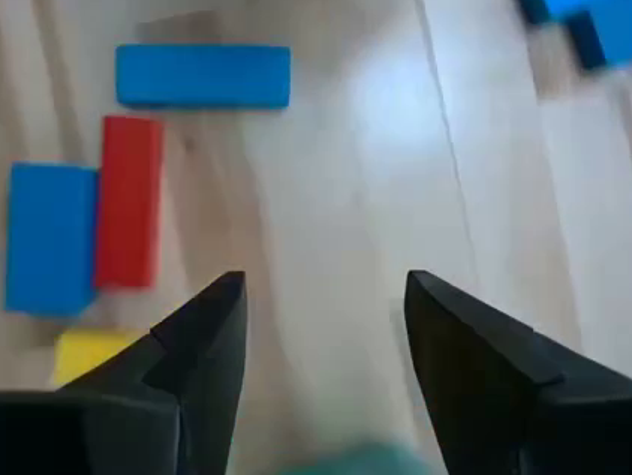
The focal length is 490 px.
Is the red block seen at x=128, y=209 wider than 1.3 cm across?
A: Yes
B: No

A: Yes

Is the 5.1 cm opening of the gripper wide enough for the blue block seen at x=171, y=75?
A: No
B: Yes

B: Yes

To put the red block seen at x=128, y=209 at the yellow block seen at x=87, y=348, which way in the frame must it move? Choose up or down.
A: up
B: down

B: down

is the red block seen at x=128, y=209 down or up from the blue block seen at x=171, y=75 in the photo? choose one
A: down
B: up

A: down

For the blue block seen at x=171, y=75 to end up horizontally centred in the image, which way sideways does it need to move?
A: left
B: right

B: right

